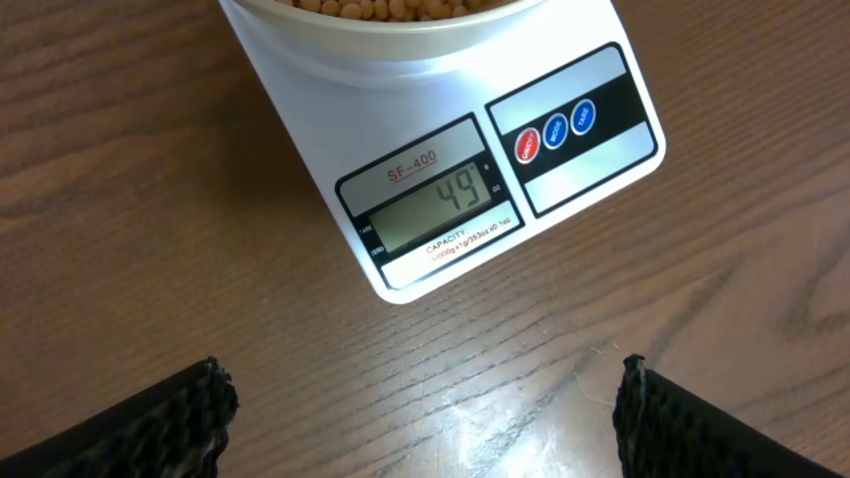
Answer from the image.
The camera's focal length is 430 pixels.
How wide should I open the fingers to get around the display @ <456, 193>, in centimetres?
1.8
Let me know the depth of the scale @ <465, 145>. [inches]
7.3
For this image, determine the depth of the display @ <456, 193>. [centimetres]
18.9
